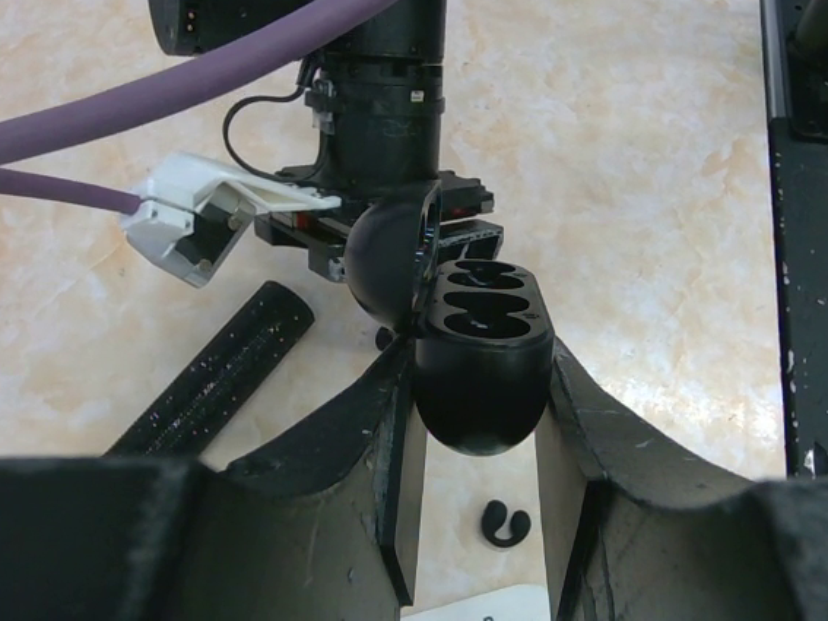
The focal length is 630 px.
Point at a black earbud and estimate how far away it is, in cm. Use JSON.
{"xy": [497, 510], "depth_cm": 34.5}
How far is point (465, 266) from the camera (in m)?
0.140
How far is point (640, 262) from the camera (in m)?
0.435
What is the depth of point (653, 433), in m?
0.089
